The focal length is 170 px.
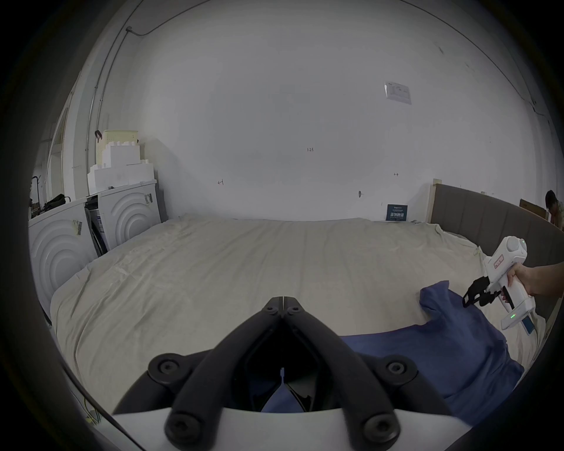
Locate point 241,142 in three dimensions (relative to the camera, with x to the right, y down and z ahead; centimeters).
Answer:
(-28.2, -57.1, 102.8)

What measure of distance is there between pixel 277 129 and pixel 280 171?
28.3cm

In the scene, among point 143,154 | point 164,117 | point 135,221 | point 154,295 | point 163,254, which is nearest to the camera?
point 154,295

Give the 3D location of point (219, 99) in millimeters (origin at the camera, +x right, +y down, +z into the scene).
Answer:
(-461, -929, 931)

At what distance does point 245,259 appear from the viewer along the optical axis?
58.6cm

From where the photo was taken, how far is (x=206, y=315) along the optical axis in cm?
33.3

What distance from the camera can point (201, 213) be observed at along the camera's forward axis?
128.1 cm

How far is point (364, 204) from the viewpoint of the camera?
1.040 meters

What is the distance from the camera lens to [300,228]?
90.7cm

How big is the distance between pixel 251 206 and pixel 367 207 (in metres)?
0.815

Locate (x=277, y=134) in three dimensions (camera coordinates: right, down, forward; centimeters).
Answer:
(-3.2, -59.6, 97.9)

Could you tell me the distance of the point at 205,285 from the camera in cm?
43.6

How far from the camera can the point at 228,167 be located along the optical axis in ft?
3.598

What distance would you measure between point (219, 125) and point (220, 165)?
29.8 cm

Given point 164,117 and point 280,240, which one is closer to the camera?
point 280,240

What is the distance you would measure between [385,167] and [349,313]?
3.288ft

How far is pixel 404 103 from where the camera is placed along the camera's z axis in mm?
749

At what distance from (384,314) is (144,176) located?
5.354 feet

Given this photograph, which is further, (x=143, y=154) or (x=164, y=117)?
(x=143, y=154)

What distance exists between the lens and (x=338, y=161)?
981mm

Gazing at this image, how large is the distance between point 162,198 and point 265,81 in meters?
1.289

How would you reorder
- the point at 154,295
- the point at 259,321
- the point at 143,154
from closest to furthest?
the point at 259,321
the point at 154,295
the point at 143,154

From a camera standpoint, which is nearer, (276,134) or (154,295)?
(154,295)
